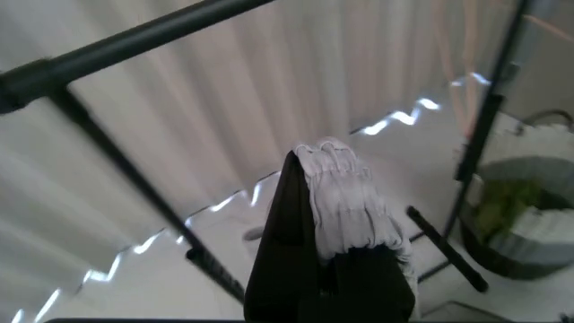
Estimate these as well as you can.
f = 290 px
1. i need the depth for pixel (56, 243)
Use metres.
Roughly 1.22 m
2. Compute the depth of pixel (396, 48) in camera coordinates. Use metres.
Roughly 1.39 m
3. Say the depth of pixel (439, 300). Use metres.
Roughly 1.06 m
